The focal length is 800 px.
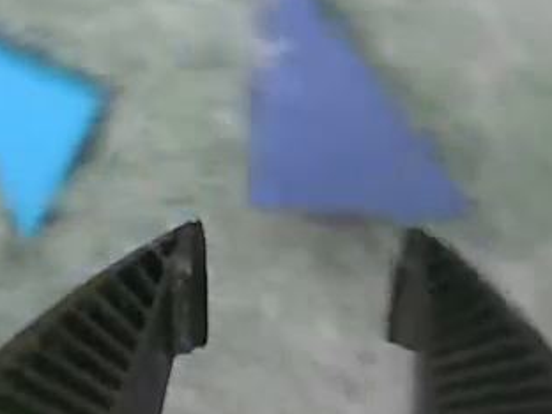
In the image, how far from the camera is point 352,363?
0.198m

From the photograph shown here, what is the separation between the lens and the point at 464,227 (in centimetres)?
18.1

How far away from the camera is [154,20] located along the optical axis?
6.05 inches

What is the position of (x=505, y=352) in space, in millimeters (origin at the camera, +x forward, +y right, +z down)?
(101, 28, 17)

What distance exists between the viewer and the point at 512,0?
0.156m

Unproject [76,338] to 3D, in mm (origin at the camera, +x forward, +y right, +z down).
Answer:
(101, -25, 16)

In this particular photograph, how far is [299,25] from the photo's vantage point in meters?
0.153

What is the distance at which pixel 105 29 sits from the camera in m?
0.154

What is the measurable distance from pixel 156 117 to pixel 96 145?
0.56 inches

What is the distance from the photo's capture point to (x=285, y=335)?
0.631 feet

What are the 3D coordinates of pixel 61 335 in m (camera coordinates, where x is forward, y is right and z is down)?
(0.100, -0.026, 0.016)

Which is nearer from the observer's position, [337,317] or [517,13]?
[517,13]

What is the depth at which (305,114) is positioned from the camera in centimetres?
16.2

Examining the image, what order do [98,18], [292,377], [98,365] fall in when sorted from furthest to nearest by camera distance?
[292,377]
[98,18]
[98,365]

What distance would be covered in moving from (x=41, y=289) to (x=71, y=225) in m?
0.018

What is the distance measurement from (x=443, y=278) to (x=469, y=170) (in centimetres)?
6.3

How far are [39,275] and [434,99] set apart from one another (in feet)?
0.308

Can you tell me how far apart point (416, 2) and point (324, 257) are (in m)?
0.061

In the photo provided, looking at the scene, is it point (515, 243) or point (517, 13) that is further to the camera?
point (515, 243)

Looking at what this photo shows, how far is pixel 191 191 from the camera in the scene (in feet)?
0.566

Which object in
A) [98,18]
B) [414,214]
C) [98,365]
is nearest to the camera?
[98,365]

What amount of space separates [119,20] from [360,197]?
62 millimetres

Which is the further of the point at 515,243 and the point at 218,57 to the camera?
the point at 515,243
